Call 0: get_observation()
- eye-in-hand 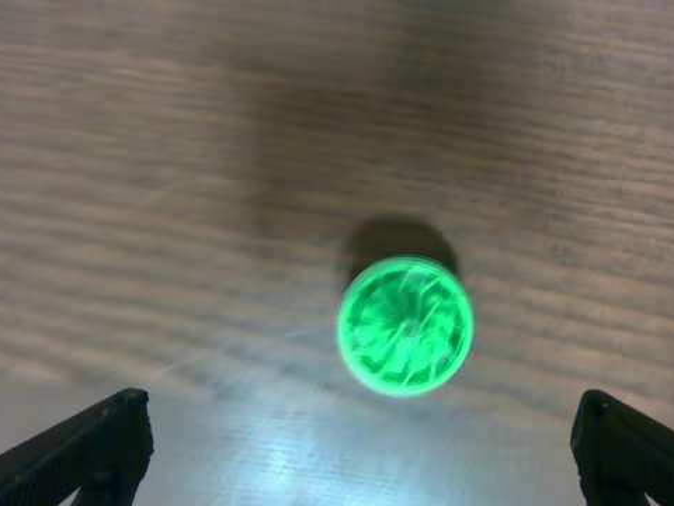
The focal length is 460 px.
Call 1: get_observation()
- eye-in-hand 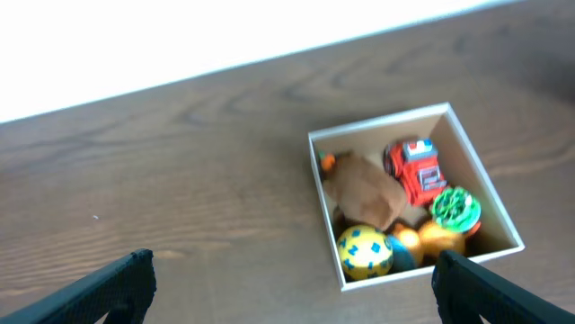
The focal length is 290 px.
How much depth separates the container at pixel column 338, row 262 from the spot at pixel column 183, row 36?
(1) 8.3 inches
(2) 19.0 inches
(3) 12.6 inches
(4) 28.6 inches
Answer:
1
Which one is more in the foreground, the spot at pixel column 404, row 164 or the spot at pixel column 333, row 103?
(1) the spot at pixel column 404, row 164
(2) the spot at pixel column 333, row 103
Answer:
1
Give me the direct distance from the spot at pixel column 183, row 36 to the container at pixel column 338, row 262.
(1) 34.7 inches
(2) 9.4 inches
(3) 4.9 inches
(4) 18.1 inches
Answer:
4
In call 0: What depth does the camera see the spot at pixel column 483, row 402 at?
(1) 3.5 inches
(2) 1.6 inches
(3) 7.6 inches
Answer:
3
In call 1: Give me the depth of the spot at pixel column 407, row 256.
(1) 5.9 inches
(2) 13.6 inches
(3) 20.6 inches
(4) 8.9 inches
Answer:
2
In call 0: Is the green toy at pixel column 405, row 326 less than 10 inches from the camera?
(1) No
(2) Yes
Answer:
2
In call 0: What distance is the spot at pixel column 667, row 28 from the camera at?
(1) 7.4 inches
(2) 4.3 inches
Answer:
1
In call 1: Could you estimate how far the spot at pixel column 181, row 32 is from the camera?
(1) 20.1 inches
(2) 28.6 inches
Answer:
1
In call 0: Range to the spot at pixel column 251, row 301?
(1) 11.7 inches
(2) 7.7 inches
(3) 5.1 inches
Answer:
2
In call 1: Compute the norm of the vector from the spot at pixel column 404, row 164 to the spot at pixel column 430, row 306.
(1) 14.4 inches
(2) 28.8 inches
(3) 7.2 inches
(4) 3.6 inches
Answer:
3
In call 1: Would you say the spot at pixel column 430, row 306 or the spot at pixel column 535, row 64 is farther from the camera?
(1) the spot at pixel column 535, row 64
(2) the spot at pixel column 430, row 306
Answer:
1
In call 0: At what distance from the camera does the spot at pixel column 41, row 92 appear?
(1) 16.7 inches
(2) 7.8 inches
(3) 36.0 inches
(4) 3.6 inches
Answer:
2
